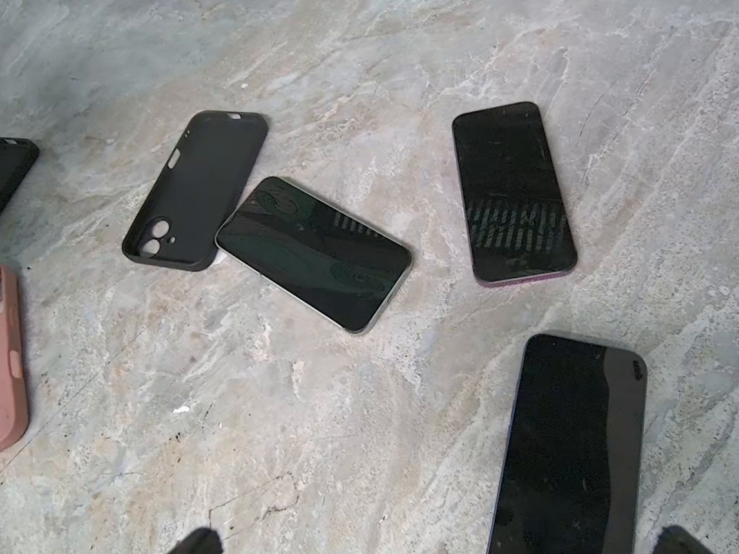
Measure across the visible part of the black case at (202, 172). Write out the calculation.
Actual size ~ 15.2 cm
Edge pixels: (161, 266), (230, 112)
Apparent size = sqrt((230 - 161)**2 + (266 - 112)**2) = 169 px
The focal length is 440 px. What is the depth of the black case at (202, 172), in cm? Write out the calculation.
Depth = focal length * actual size / apparent size = 440 * 15.2 / 169 = 39.6 cm
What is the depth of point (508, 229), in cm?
30.8
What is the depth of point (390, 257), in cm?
31.3
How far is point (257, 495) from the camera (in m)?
0.263
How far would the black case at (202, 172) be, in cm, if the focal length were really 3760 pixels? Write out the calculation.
Depth = focal length * actual size / apparent size = 3760 * 15.2 / 169 = 338.2 cm
